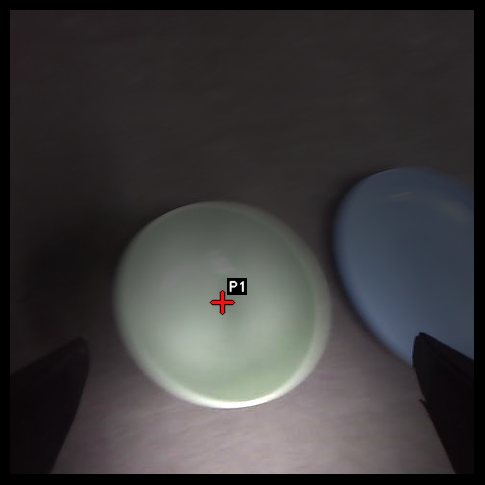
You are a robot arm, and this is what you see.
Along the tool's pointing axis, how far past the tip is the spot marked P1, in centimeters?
20 cm.

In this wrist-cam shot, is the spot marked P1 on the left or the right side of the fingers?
Left.

